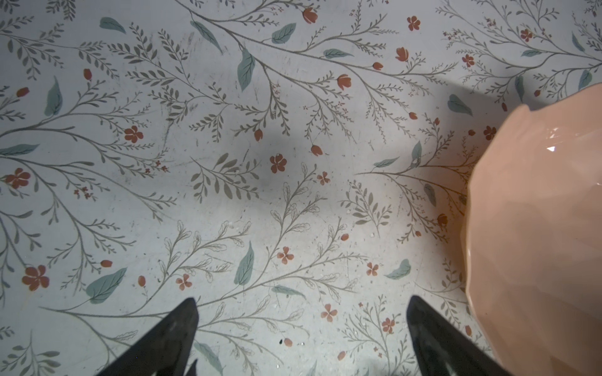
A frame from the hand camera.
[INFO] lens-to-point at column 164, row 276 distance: 17.7cm
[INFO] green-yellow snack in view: 0
